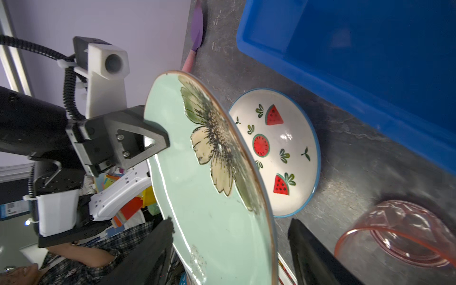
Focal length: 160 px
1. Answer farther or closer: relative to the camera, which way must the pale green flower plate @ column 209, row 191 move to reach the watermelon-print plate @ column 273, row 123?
Farther
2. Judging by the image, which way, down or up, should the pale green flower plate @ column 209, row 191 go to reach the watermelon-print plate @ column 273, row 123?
Up
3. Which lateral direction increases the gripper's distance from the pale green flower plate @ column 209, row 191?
Right
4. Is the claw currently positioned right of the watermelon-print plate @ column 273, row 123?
No
